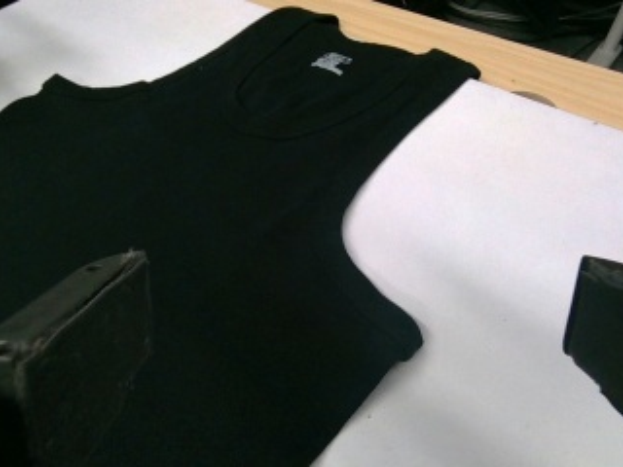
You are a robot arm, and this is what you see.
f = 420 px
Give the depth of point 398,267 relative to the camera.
It's about 23.0 cm away.

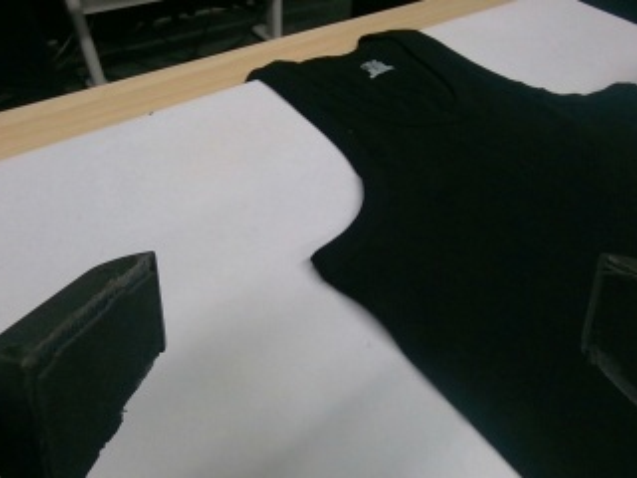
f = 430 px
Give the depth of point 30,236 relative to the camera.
It's about 25.9 cm away.

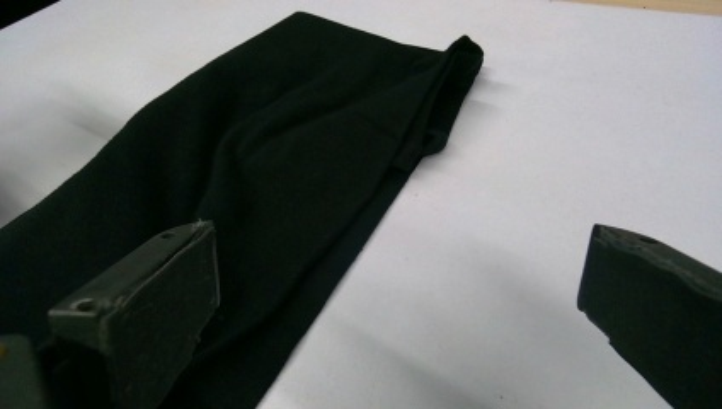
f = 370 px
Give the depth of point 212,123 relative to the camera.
It's about 24.8 cm away.

